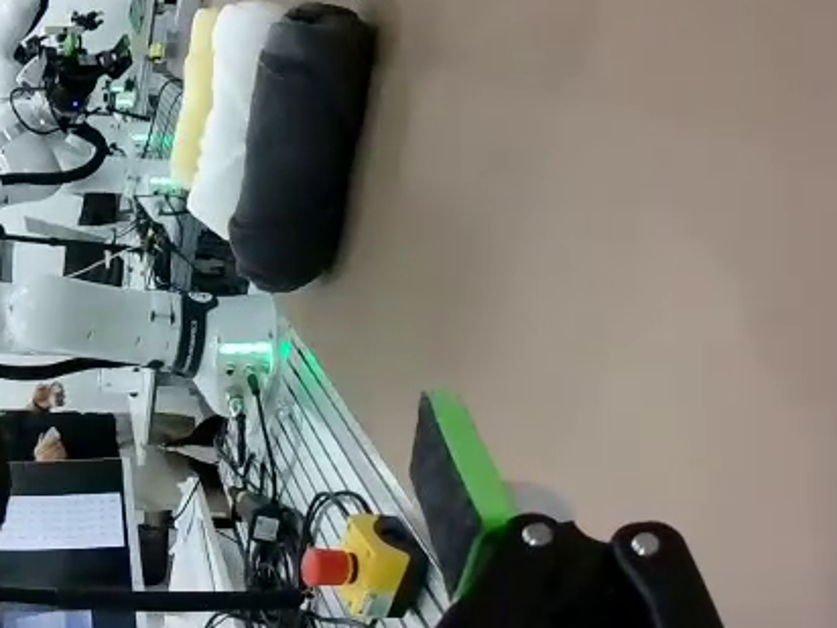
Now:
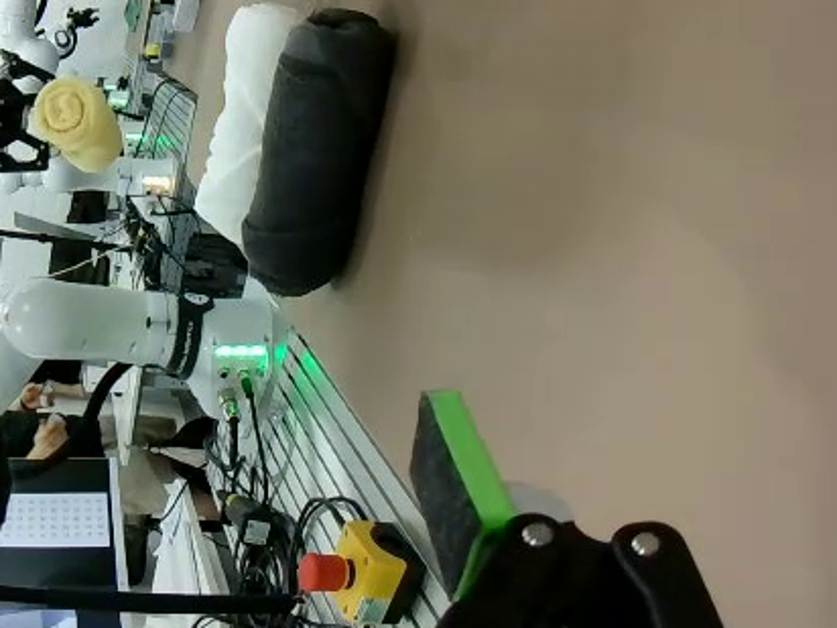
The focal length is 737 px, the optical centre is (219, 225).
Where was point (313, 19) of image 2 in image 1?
[291, 14]
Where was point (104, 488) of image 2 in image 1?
[118, 488]
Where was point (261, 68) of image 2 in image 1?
[244, 65]
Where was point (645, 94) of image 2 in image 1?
[613, 76]
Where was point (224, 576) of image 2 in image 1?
[238, 572]
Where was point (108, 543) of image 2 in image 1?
[123, 542]
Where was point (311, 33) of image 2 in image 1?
[289, 29]
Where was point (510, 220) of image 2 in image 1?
[488, 209]
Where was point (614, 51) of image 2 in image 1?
[583, 34]
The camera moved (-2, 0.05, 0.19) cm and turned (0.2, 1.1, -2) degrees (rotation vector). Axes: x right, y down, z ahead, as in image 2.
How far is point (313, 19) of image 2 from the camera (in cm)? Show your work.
Same point in image 1: (291, 14)
Lens distortion: small
With the camera's turn undone = (291, 14) rotated by (-0.2, -1.1, 2) degrees = (284, 20)
Shift in x = 284 − 313 = -29 px
Pixels from centre = 284 − 219 = 65 px
Depth = (focal length × move right − pixels from centre × move ahead) ÷ shift = (737 × (-2) − 65 × 0.19) ÷ (-29) = (-1474 − 12.35) ÷ (-29) = -1486.35 ÷ (-29) = 51.3 cm
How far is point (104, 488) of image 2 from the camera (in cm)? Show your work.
Same point in image 1: (118, 488)
Lens distortion: too large to triangulate
Estimated depth ≈ 133.8 cm
